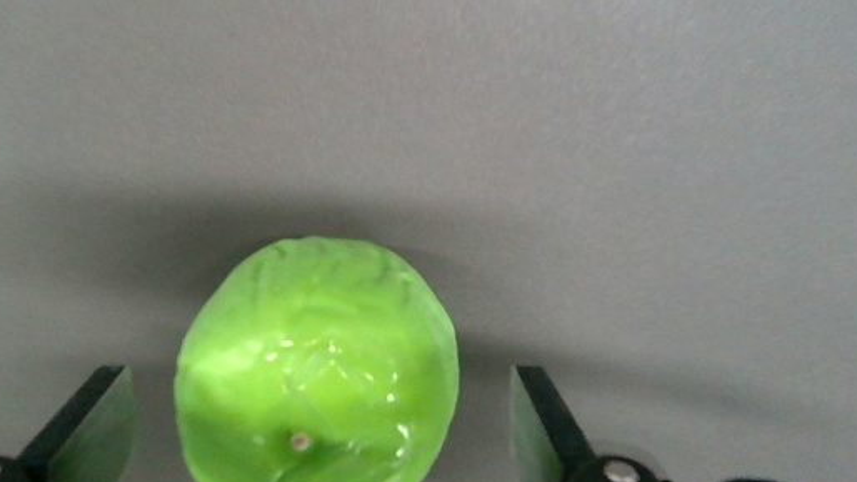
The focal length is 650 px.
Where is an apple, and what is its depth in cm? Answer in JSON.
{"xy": [315, 391], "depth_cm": 12.7}
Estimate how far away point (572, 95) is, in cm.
18.6
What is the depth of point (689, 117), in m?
0.184
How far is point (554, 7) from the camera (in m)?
0.183
